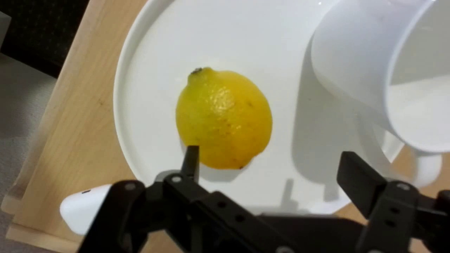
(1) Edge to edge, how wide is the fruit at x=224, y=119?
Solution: 7.0 centimetres, roughly.
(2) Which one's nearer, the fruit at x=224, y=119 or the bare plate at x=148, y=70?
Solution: The fruit is closer to the camera.
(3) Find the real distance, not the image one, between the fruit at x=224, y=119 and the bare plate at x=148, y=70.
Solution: That's roughly 9.1 centimetres.
